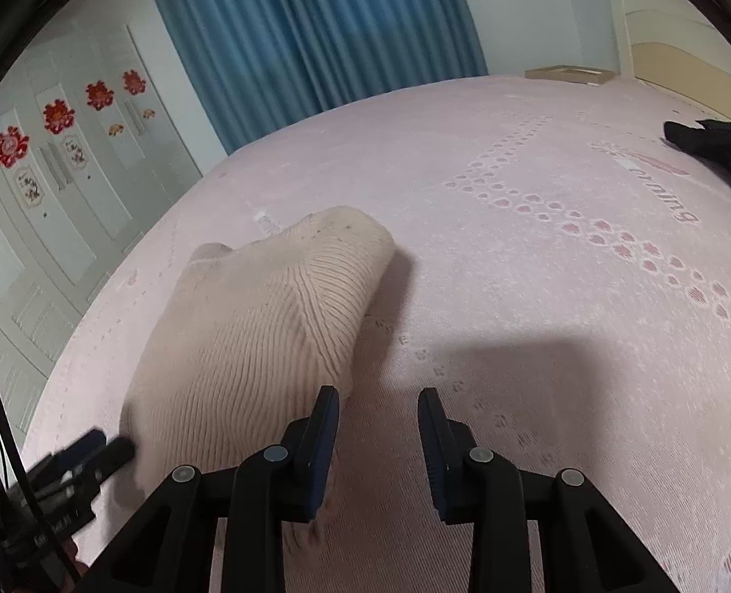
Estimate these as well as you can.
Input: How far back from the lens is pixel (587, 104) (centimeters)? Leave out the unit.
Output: 49.8
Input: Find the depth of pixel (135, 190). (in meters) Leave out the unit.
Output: 1.534
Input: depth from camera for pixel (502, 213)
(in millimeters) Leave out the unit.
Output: 262
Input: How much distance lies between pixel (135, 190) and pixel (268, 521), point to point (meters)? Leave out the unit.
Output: 2.244
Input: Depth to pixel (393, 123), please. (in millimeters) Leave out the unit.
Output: 652
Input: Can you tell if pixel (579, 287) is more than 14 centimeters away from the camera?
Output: Yes.
